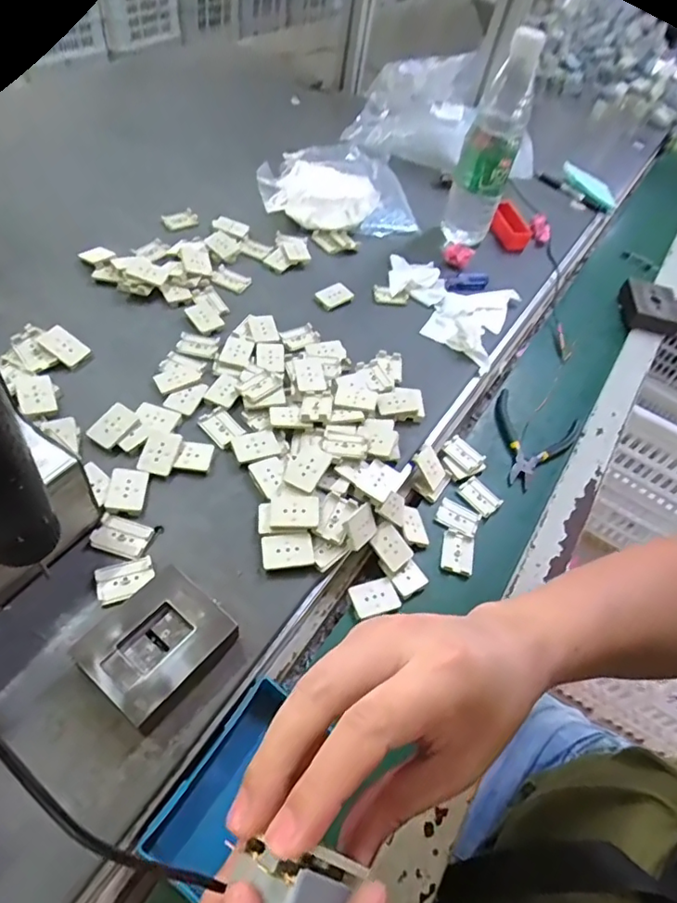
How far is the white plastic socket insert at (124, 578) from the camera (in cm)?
38.0
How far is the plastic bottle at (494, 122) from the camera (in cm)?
64.5
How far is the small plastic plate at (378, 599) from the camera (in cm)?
43.5
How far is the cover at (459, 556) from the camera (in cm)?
47.6
